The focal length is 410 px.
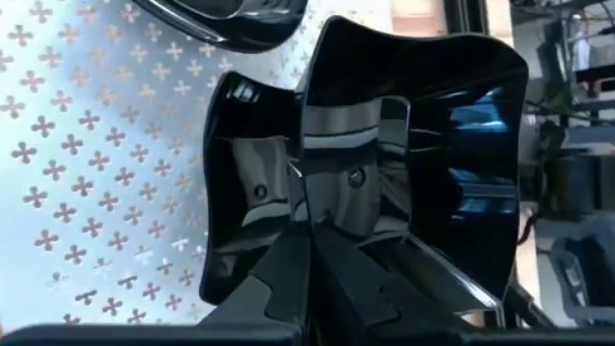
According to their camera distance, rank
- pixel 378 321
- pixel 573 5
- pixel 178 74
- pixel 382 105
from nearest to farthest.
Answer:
1. pixel 378 321
2. pixel 382 105
3. pixel 178 74
4. pixel 573 5

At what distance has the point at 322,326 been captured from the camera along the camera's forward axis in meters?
0.086

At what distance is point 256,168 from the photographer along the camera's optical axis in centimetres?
14.8

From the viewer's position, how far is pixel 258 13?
17.2 centimetres

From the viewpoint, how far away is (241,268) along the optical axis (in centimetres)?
14.3

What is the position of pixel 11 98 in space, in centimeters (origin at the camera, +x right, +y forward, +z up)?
(-10.3, 13.3, 2.6)

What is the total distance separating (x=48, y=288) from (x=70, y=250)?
1.5cm

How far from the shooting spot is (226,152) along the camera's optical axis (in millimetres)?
145

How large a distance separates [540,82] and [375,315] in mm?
2785

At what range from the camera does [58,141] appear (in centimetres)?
14.2

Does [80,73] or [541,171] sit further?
[541,171]

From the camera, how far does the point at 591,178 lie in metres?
0.505

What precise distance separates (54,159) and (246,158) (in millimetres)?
71

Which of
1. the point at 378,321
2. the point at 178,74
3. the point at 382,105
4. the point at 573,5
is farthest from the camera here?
the point at 573,5

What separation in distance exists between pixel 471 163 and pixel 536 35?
265.1cm

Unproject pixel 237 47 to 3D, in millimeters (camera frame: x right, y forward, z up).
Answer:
(-29, 167, 52)

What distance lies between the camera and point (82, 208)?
0.147 metres

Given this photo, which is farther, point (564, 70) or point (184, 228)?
point (564, 70)

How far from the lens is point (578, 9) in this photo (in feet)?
7.717

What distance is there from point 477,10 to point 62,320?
2.074 feet

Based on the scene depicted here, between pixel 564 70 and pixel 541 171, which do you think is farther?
pixel 564 70

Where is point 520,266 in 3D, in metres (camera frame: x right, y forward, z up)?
(0.343, 0.682, -0.151)

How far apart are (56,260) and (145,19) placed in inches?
4.01
